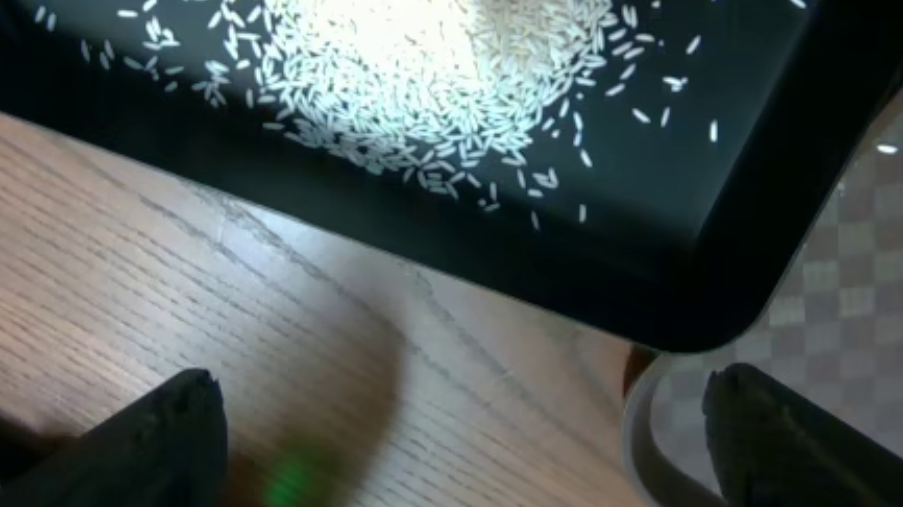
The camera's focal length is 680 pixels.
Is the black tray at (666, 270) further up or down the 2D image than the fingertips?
The black tray at (666, 270) is further up in the 2D image.
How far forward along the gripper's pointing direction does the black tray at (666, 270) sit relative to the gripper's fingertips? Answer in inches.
The forward distance from the fingertips along the gripper's axis to the black tray at (666, 270) is 5.0 in.
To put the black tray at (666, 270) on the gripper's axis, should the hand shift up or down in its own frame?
For pointing at the black tray at (666, 270), the required vertical shift in the gripper's own frame is down.
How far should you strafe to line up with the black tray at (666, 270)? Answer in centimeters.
The side-to-side move that centers the gripper on the black tray at (666, 270) is 7.3 cm right.
